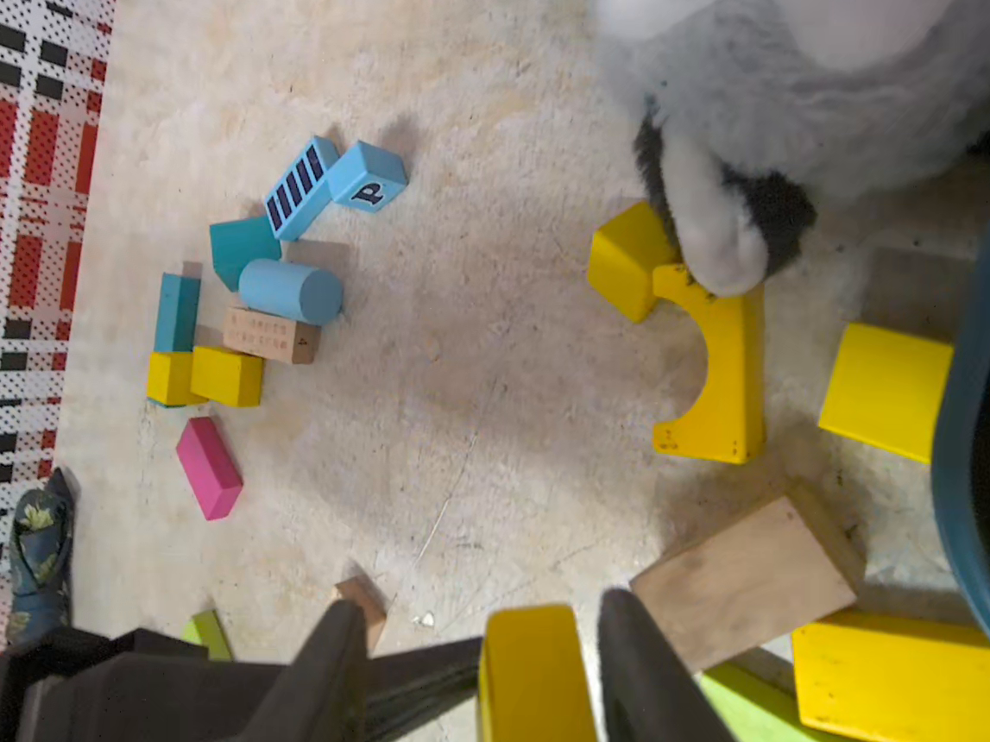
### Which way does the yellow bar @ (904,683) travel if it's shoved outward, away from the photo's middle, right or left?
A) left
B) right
B

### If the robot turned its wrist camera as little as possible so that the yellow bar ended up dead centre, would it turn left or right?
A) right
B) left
A

